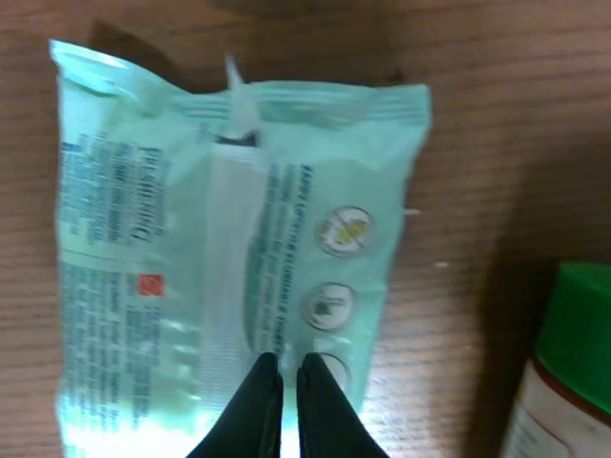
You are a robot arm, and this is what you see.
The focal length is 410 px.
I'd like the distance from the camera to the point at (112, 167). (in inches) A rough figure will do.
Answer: Somewhere near 3 in.
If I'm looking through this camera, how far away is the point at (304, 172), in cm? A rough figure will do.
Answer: The camera is 9 cm from the point at (304, 172).
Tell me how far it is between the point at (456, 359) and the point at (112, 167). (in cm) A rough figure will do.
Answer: About 10 cm, straight-line.
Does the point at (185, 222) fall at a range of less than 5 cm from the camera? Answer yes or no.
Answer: no
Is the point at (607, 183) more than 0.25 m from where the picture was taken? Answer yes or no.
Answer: no
